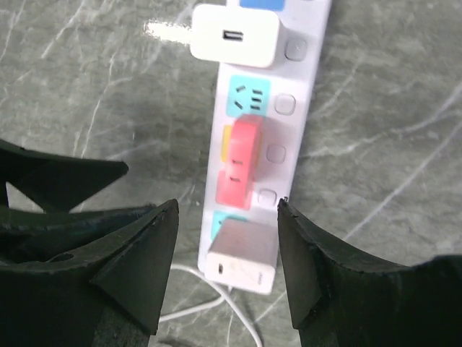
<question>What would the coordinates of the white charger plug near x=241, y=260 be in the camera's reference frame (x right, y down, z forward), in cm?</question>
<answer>(0.4, 6.8, 21.7)</answer>
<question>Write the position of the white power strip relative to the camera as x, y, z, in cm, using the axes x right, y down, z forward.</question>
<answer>(3.0, -6.3, 22.9)</answer>
